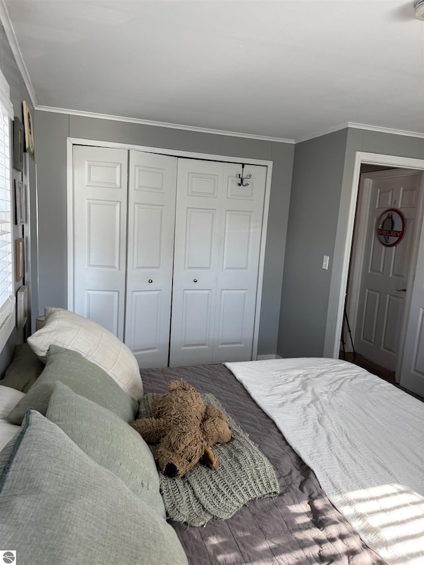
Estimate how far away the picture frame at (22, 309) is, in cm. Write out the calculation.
Endpoints: (22, 285), (22, 328)
Physical size ≈ 23.9 cm
Size in pixels = 328 − 285 = 43 px
Focal length ≈ 380 px
Depth = focal length × physical size ÷ size in pixels = 380 × 23.9 ÷ 43 = 211.2 cm
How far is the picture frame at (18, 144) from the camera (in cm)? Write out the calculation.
Endpoints: (18, 117), (18, 171)
Physical size ≈ 28.4 cm
Size in pixels = 171 − 117 = 54 px
Depth = focal length × physical size ÷ size in pixels = 380 × 28.4 ÷ 54 = 199.9 cm
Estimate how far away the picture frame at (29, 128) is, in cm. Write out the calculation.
Endpoints: (26, 102), (30, 155)
Physical size ≈ 34.3 cm
Size in pixels = √((30 − 26)² + (155 − 102)²) = 53 px
Depth = focal length × physical size ÷ size in pixels = 380 × 34.3 ÷ 53 = 245.9 cm
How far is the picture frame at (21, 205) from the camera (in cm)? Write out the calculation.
Endpoints: (19, 180), (20, 225)
Physical size ≈ 25.0 cm
Size in pixels = √((20 − 19)² + (225 − 180)²) = 45 px
Depth = focal length × physical size ÷ size in pixels = 380 × 25.0 ÷ 45 = 211.1 cm
